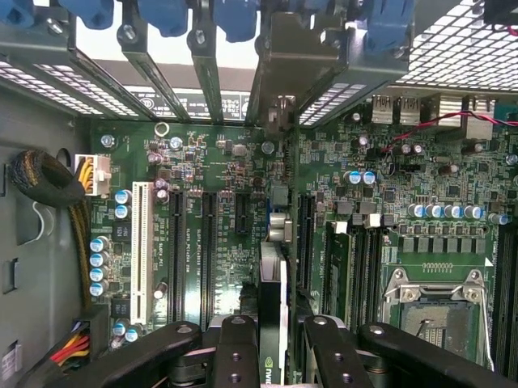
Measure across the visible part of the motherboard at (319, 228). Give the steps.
Physical span ≈ 27.3 cm
Edge pixels: (92, 219), (497, 236)
Span in pixels = sqrt((497 - 92)^2 + (236 - 219)^2) = 405 px
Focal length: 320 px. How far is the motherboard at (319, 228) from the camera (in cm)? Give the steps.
Distance = focal length * physical span / span in pixels = 320 * 27.3 / 405 = 21.6 cm
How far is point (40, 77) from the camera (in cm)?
11.7
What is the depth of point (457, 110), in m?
0.19
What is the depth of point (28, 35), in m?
0.09
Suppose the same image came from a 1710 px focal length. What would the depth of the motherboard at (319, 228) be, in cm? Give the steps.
Distance = focal length * physical span / span in pixels = 1710 * 27.3 / 405 = 115.3 cm
